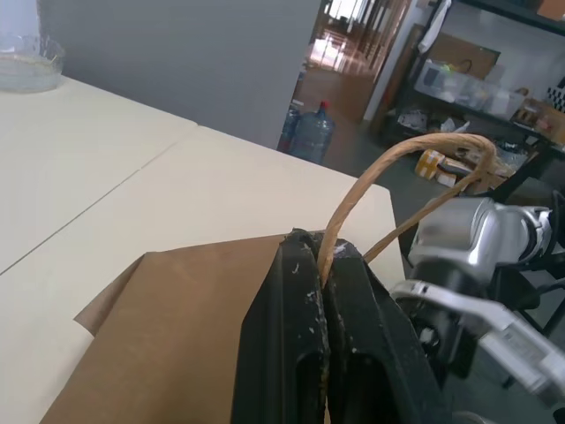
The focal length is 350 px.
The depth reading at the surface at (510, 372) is 19.6 cm.
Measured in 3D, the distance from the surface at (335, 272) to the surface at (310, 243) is 1.2 cm.
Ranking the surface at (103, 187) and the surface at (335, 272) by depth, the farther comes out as the surface at (103, 187).
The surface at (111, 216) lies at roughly 38.0 cm from the camera.
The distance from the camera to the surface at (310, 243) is 8.0 cm.
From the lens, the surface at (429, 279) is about 25.3 cm away.
